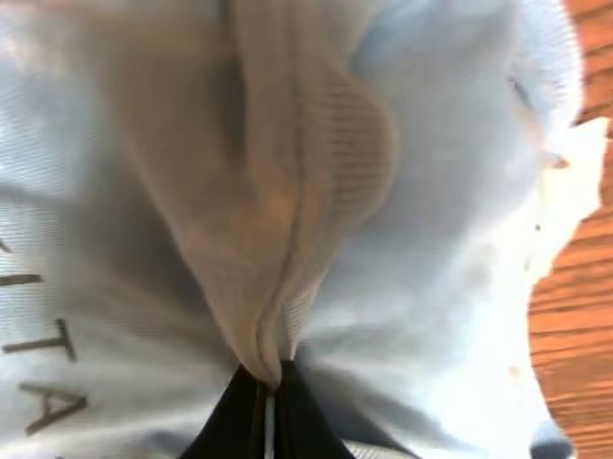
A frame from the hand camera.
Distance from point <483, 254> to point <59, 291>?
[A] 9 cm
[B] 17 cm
[A] 9 cm
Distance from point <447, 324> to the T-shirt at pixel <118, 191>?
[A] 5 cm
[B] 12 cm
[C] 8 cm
[C] 8 cm
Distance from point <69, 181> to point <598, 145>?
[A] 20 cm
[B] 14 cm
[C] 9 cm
[B] 14 cm
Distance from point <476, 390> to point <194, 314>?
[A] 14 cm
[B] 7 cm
[B] 7 cm
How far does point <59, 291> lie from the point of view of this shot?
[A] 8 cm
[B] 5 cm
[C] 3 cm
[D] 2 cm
[A] 8 cm
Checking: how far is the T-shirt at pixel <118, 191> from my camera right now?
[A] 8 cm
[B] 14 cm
[A] 8 cm
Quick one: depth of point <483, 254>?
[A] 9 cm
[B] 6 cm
[A] 9 cm
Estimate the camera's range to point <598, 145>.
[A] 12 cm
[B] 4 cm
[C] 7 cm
[A] 12 cm
